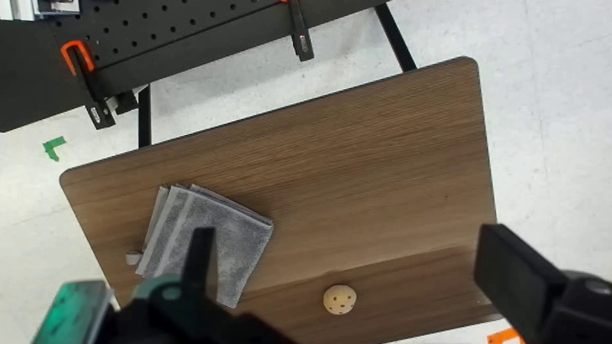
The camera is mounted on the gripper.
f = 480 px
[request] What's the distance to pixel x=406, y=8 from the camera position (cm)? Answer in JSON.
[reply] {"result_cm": 138}
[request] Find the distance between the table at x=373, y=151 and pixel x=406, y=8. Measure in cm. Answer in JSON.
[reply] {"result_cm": 81}
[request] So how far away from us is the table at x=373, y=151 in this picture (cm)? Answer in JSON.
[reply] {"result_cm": 71}
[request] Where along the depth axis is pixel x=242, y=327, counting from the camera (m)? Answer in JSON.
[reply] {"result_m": 0.09}
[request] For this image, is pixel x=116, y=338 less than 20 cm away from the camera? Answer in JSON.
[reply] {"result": true}
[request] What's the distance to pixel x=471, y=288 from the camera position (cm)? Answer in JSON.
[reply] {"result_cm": 81}
